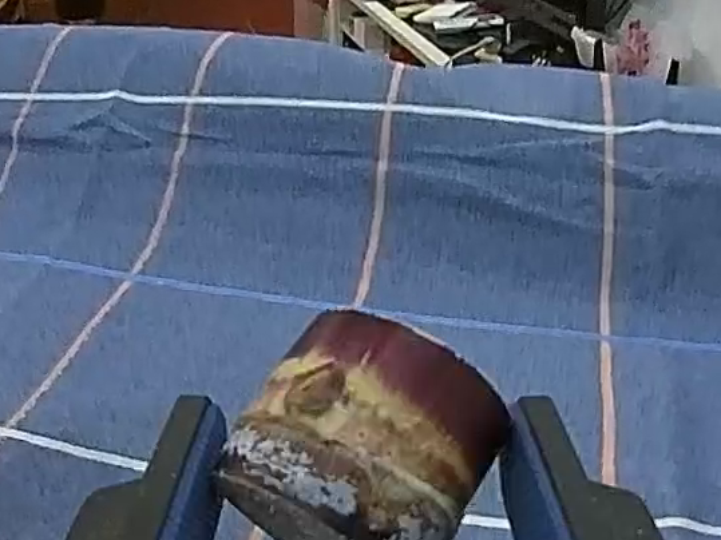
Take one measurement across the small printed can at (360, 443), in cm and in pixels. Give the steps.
True size ~ 3.1 cm
Endpoints: (265, 384), (464, 509)
Size in pixels = sqrt((464 - 265)**2 + (509 - 384)**2) = 235 px
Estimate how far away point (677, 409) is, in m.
0.24
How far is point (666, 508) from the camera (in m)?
0.20
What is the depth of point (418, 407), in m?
0.10
